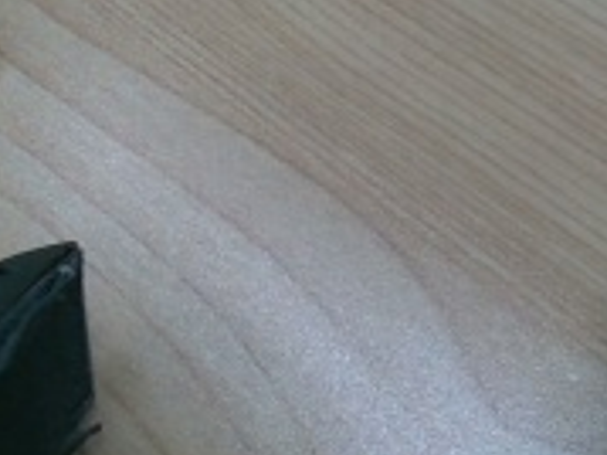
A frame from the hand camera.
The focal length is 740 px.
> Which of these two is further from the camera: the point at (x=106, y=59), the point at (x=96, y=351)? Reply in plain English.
The point at (x=106, y=59) is more distant.
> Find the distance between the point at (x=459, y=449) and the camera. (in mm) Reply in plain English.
That's 99 millimetres.
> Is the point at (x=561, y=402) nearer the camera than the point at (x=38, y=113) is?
Yes
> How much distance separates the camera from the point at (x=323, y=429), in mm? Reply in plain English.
Its depth is about 100 millimetres.
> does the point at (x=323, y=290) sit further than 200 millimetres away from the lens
No
